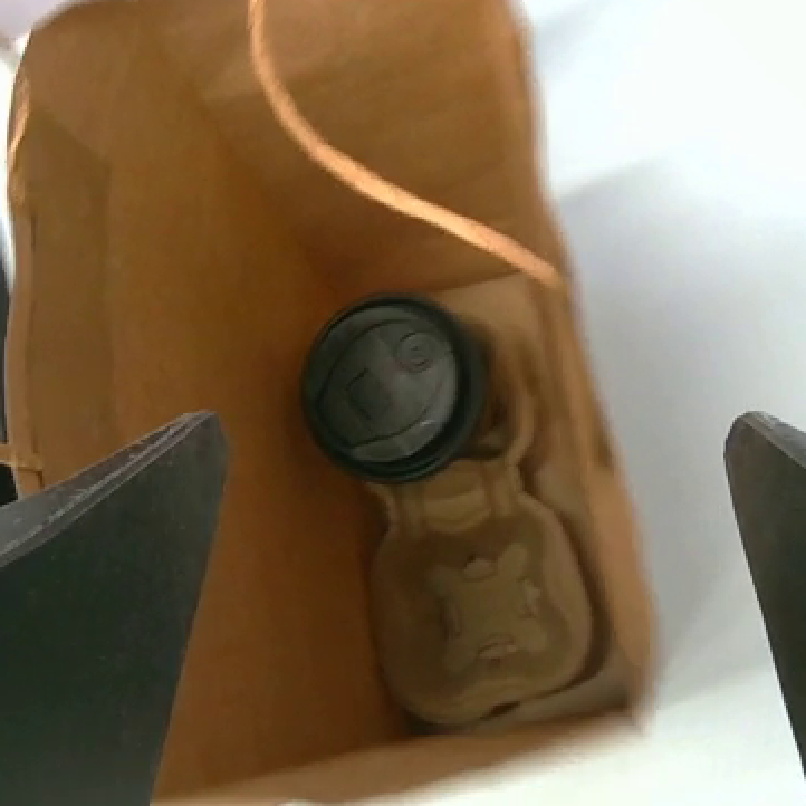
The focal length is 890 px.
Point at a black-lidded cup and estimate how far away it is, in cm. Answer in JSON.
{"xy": [396, 382], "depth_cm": 40.2}
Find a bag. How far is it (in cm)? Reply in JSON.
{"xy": [181, 344], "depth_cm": 31.3}
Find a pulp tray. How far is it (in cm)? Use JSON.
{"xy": [494, 615], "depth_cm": 44.4}
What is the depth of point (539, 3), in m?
0.62
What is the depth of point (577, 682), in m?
0.42
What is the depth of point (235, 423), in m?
0.34
